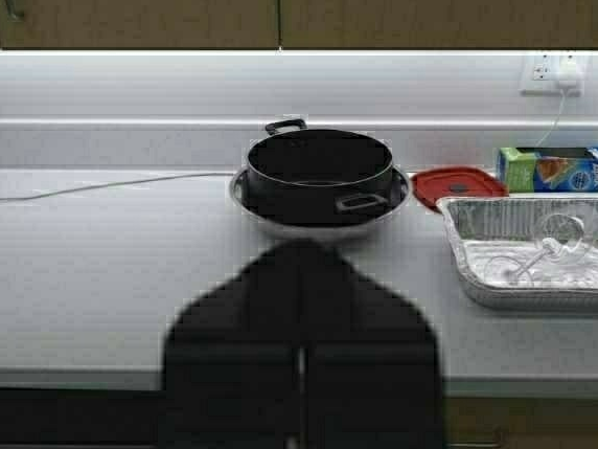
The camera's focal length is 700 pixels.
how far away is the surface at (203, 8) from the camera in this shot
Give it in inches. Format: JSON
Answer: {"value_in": 33.5}
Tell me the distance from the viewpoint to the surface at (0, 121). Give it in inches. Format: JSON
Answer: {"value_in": 50.7}
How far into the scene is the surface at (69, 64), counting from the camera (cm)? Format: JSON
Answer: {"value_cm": 123.2}
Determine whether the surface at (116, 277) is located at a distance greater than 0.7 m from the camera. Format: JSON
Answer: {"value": true}
